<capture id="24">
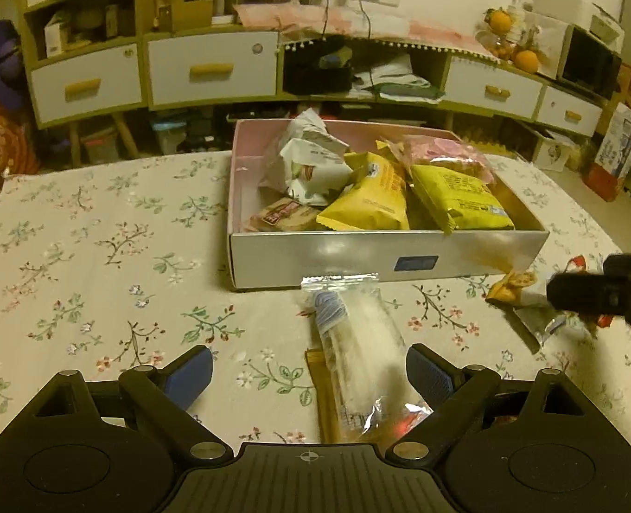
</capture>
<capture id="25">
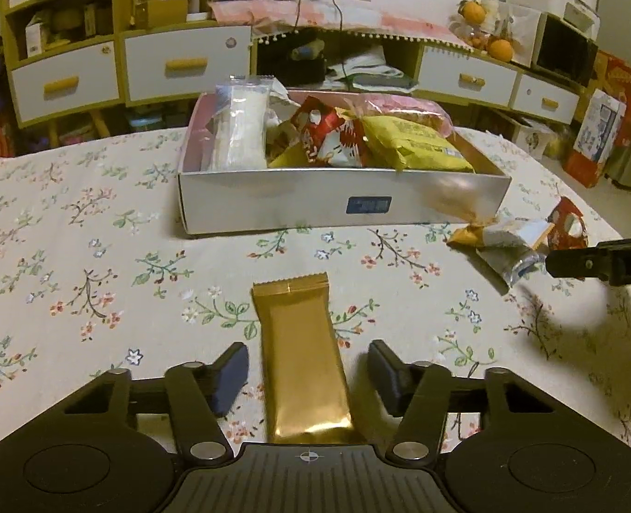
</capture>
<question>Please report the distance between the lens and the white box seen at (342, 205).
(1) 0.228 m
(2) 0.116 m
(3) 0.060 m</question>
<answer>1</answer>
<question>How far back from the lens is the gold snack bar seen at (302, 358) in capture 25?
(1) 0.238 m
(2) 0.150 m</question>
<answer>2</answer>
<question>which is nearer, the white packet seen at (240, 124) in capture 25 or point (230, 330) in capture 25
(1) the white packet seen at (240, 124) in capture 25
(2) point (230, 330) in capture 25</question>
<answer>2</answer>
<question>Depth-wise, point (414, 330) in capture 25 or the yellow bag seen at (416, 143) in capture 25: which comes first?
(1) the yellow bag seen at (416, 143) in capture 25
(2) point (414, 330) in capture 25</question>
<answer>2</answer>
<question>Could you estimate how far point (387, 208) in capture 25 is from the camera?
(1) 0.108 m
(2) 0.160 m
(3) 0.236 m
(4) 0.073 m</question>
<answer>3</answer>
